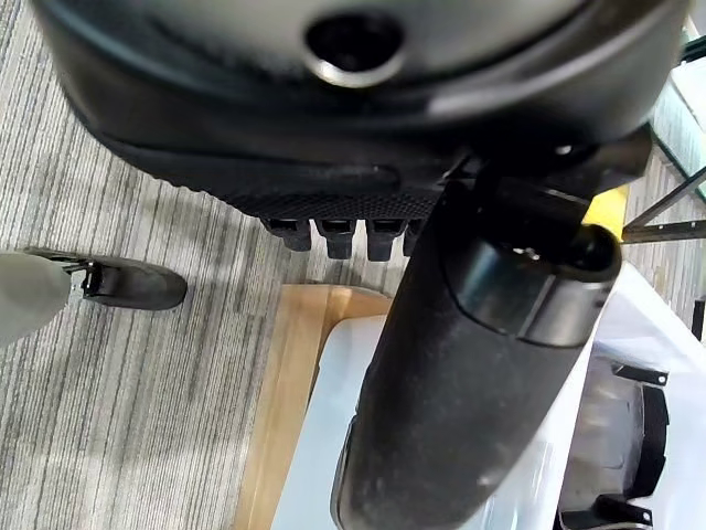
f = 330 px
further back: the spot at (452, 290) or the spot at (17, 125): the spot at (17, 125)
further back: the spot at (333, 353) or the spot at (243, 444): the spot at (243, 444)
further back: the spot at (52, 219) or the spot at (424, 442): the spot at (52, 219)
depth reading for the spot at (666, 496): 36.0 centimeters
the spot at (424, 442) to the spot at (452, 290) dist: 3.0 centimeters
